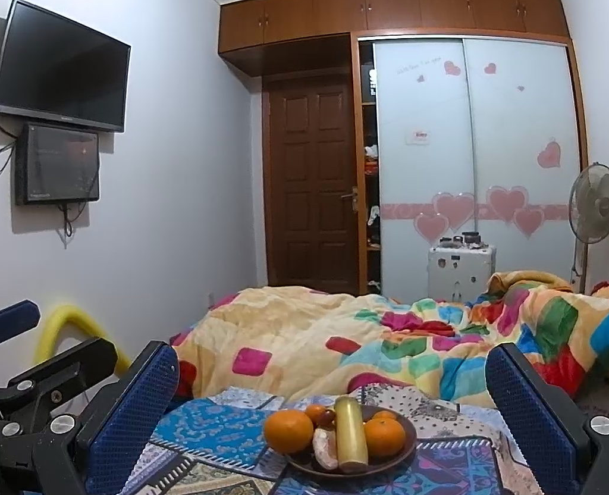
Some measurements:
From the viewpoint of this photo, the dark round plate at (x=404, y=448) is 0.43 meters away.
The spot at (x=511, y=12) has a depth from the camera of 1.83 meters.
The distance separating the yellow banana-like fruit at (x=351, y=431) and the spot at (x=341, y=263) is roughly 2.58 meters.
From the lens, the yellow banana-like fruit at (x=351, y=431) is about 0.42 meters away.
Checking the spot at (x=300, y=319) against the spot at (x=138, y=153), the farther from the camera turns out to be the spot at (x=138, y=153).
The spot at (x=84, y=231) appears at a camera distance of 1.38 meters.
